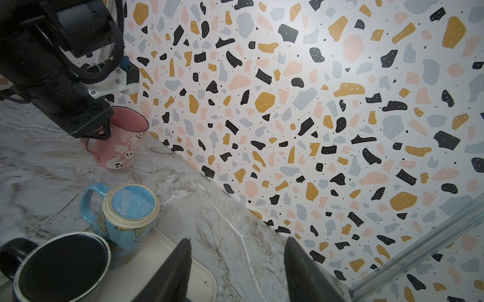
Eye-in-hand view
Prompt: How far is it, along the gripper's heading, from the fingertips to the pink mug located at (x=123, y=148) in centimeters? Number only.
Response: 27.8

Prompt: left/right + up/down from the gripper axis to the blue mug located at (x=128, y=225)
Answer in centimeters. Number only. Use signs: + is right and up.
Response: (-16.1, -12.0)

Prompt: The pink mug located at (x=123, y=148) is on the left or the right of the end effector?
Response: left

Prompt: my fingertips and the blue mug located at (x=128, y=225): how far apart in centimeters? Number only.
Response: 23.3

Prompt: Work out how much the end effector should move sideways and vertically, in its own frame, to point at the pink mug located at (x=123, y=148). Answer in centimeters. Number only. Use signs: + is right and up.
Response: (-25.0, -8.0)

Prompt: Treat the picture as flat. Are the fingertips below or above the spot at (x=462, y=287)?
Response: above

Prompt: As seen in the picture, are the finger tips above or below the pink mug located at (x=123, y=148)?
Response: below

